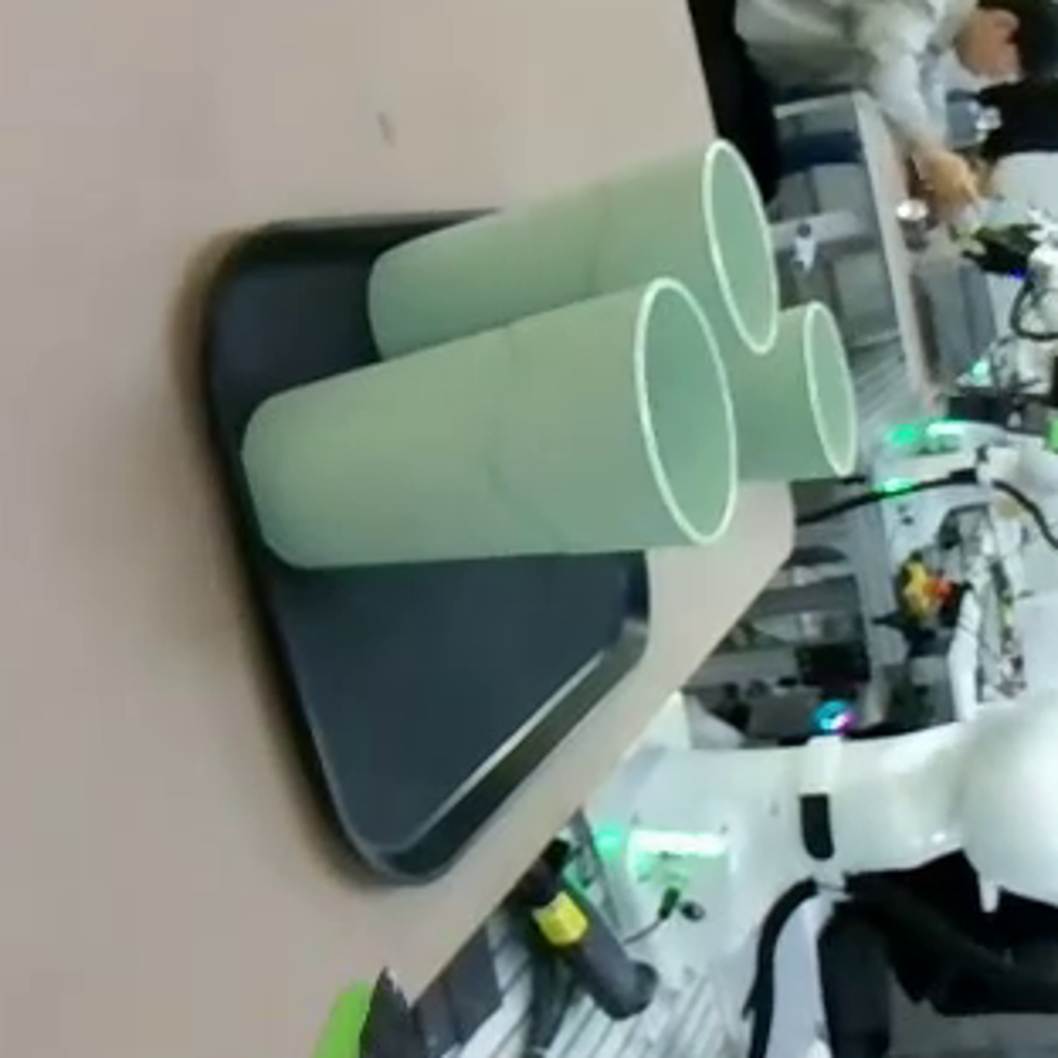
Operator: Looking at this picture, how long is the placed cup at column 571, row 428 in cm? A rough figure will do.
Robot: 17 cm
Operator: Let's figure out how wide the placed cup at column 571, row 428 is. Give it in cm. A rough figure will do.
Robot: 7 cm
Operator: Looking at this photo, what's the depth of the placed cup at column 571, row 428 in cm? A rough figure will do.
Robot: 36 cm
